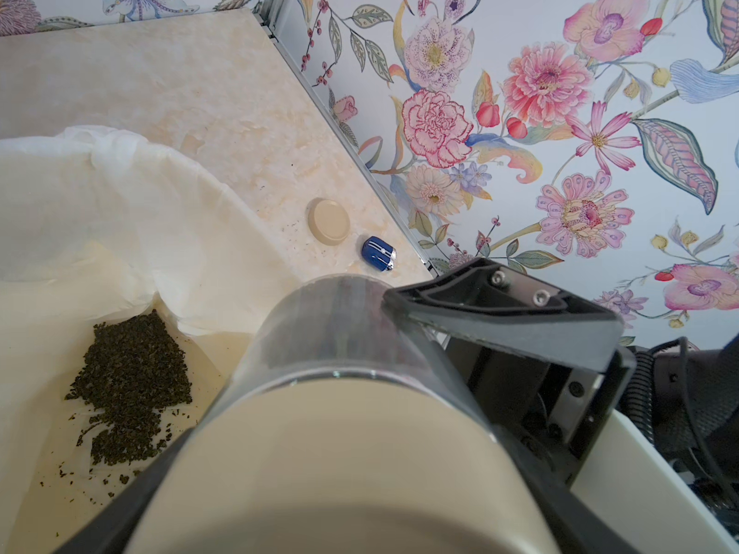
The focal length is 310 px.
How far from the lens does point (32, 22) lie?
15.11 inches

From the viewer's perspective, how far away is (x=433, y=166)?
0.674 m

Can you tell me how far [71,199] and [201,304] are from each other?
4.28 inches

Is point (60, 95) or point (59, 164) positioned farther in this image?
point (60, 95)

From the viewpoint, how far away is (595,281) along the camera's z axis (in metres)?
0.622

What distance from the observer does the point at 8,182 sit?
14.0 centimetres

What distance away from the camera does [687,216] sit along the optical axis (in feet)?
1.631

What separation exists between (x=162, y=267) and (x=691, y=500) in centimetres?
30.6

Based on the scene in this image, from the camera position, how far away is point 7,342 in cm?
22.5

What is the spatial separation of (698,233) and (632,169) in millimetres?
130

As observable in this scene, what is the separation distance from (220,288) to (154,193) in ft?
0.250

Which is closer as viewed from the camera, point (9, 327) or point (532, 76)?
point (9, 327)

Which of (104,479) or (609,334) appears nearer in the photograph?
(609,334)

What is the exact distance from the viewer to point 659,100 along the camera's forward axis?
1.456 ft

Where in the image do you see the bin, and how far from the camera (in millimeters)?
[28, 158], 140 millimeters

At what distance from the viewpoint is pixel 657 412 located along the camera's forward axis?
6.42 inches

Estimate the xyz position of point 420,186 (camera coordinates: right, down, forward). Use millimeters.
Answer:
(113, -194, 717)

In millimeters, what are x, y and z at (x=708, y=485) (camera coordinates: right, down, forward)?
(150, 87, 152)
